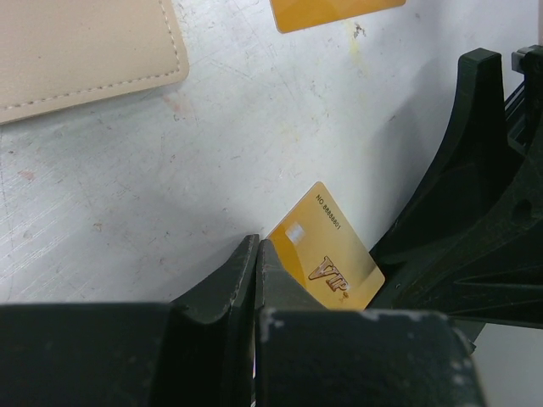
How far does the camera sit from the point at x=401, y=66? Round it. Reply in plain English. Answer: In this image, the depth of the point at x=401, y=66 is roughly 7 inches.
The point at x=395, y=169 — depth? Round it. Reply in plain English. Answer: The point at x=395, y=169 lies at roughly 8 inches from the camera.
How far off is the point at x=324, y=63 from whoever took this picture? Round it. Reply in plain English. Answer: From the lens, the point at x=324, y=63 is about 6 inches away.
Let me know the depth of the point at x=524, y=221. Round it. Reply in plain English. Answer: The range from the camera to the point at x=524, y=221 is 5 inches.
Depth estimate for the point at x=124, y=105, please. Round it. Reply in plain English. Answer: The point at x=124, y=105 sits 5 inches from the camera.
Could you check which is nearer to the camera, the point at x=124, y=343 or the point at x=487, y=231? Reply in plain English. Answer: When the point at x=124, y=343 and the point at x=487, y=231 are compared by distance to the camera, the closer is the point at x=124, y=343.
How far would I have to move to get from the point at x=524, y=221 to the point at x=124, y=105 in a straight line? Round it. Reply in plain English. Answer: Measured point to point, the point at x=524, y=221 and the point at x=124, y=105 are 6 inches apart.
